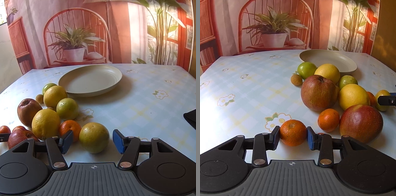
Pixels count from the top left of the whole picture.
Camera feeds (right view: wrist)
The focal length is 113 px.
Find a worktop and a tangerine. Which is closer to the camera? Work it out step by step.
Worktop: pixel (237, 90), depth ≈ 24.9 cm
Tangerine: pixel (293, 132), depth ≈ 12.9 cm
Compare the depths: 12.9 < 24.9
Answer: tangerine
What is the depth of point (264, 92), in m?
0.244
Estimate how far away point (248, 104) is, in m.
0.215
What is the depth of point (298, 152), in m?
0.147
